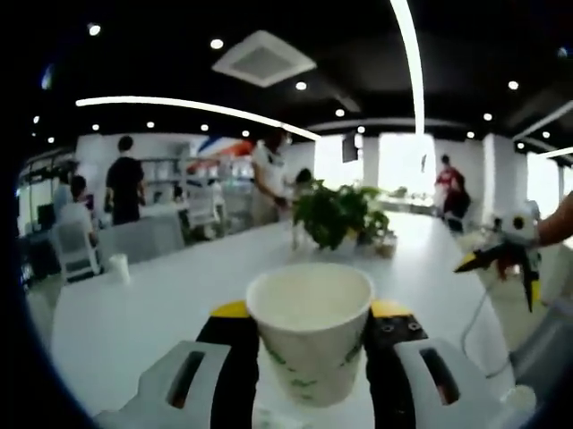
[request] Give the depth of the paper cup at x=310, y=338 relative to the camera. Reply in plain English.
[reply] That's 0.07 metres.
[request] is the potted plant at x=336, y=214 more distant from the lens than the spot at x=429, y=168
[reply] No
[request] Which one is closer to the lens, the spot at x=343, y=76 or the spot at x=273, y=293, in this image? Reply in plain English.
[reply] The spot at x=273, y=293 sits closer.
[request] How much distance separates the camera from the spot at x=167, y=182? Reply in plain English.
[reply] Close to 3.69 metres.
